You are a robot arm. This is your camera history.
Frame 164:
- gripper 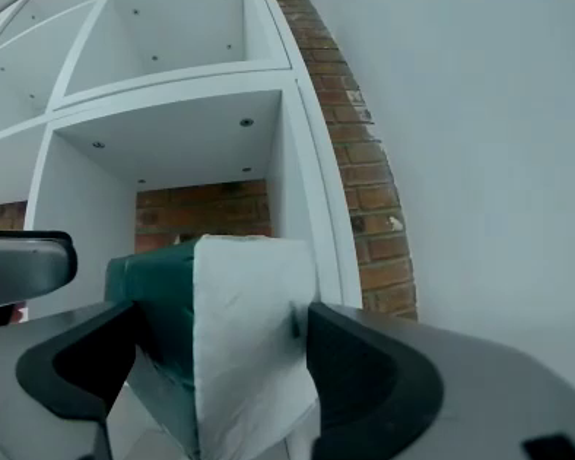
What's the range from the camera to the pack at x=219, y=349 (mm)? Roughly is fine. 68 mm.
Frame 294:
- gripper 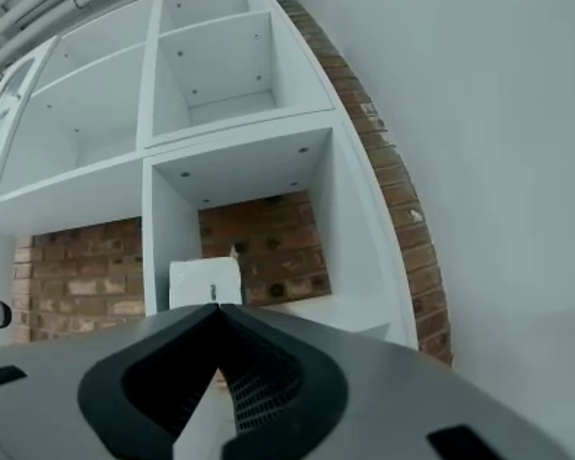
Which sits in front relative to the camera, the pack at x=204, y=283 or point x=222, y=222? The pack at x=204, y=283.
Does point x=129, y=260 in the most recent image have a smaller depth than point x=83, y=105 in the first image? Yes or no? No.
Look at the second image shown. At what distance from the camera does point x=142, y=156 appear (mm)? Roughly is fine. 247 mm.
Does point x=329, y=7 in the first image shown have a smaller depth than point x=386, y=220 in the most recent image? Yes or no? No.
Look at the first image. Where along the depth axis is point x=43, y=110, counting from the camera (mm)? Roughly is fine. 315 mm.
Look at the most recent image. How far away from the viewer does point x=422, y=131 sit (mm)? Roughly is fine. 496 mm.
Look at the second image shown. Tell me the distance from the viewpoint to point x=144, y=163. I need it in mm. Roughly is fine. 246 mm.
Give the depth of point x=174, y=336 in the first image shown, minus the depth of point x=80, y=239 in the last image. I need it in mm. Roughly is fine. -421 mm.
